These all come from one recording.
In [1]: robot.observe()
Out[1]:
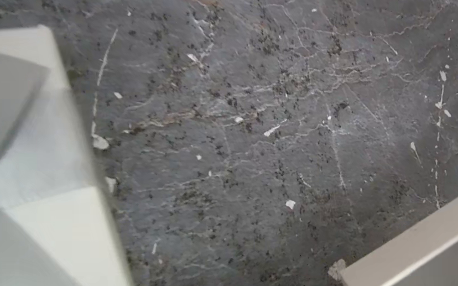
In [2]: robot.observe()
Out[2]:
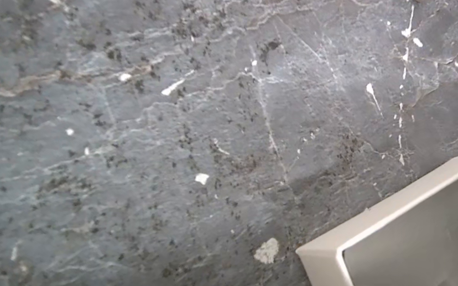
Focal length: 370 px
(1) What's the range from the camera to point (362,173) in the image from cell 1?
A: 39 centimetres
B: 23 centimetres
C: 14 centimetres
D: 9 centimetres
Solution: C
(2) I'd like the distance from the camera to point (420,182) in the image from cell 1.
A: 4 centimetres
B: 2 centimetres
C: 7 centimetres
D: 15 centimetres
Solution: D
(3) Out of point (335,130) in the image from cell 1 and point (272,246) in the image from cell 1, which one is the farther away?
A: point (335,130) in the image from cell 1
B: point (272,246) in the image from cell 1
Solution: A
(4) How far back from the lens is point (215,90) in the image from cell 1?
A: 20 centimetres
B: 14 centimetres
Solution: B
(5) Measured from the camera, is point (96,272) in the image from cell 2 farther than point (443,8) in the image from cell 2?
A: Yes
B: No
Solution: B
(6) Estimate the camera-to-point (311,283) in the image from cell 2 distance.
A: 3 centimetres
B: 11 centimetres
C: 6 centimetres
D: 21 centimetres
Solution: B
